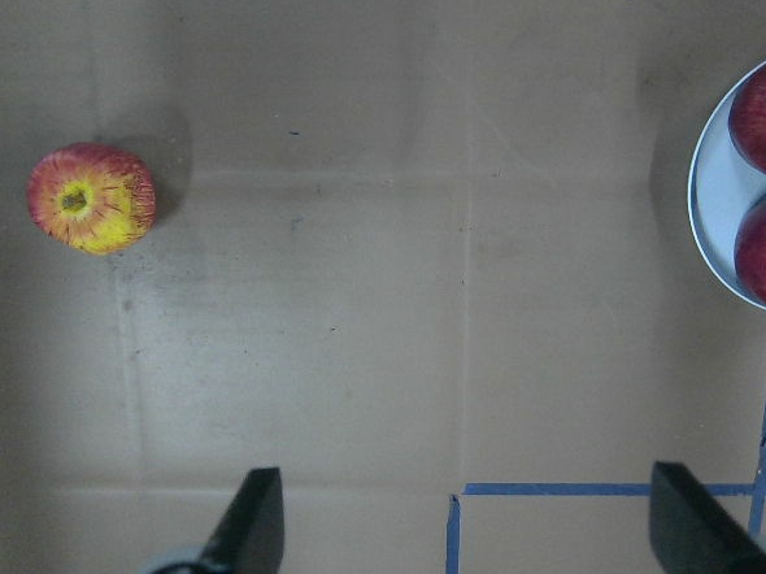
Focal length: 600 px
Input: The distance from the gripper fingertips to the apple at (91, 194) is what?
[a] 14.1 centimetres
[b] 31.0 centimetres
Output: [b]
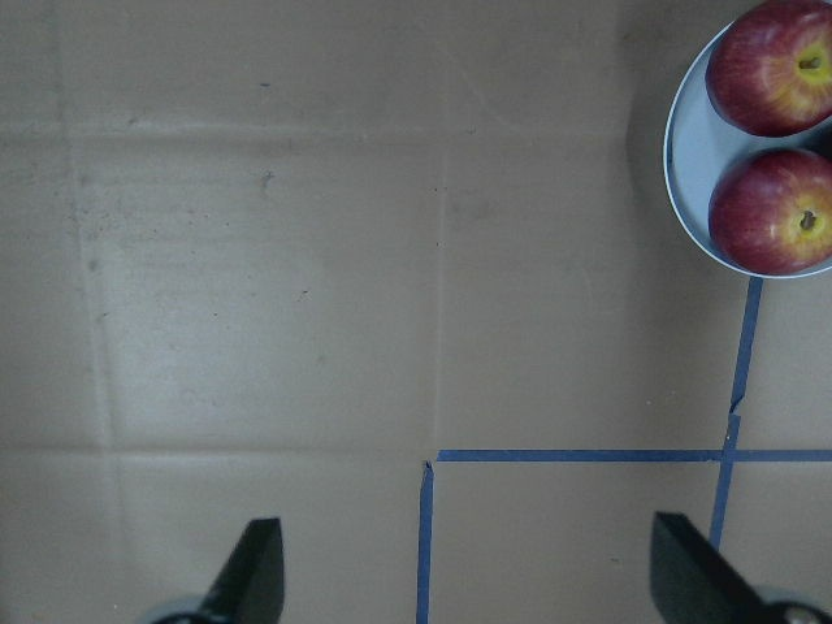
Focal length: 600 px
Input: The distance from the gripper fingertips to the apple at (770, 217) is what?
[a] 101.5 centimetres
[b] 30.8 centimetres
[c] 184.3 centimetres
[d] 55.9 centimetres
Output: [b]
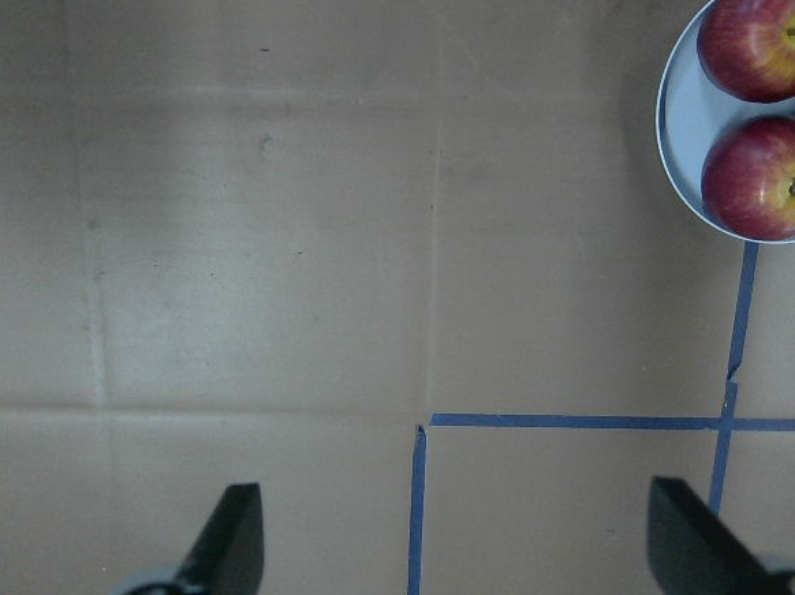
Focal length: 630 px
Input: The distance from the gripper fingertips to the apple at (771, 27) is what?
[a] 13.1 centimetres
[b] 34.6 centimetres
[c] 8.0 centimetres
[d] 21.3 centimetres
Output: [b]
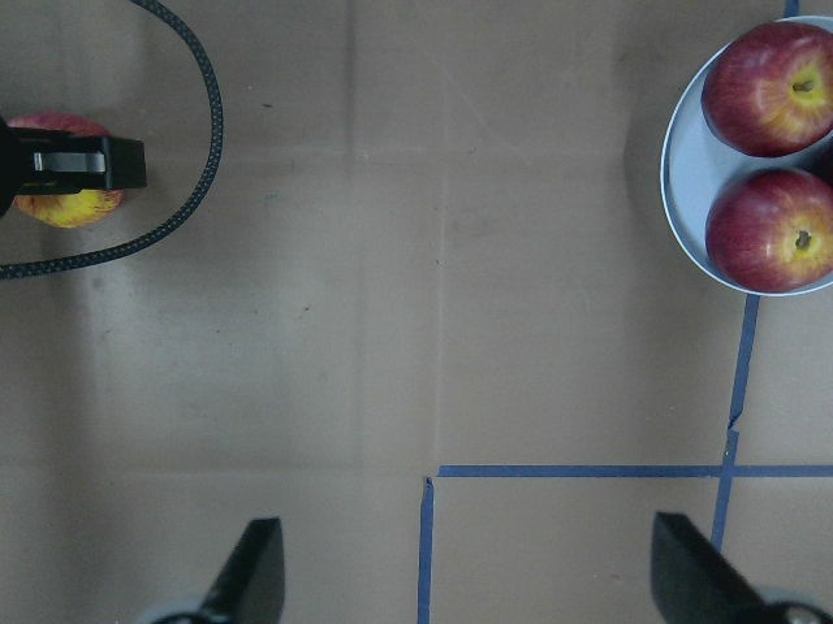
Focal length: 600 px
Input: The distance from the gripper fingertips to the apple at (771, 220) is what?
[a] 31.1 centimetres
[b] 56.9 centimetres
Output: [a]
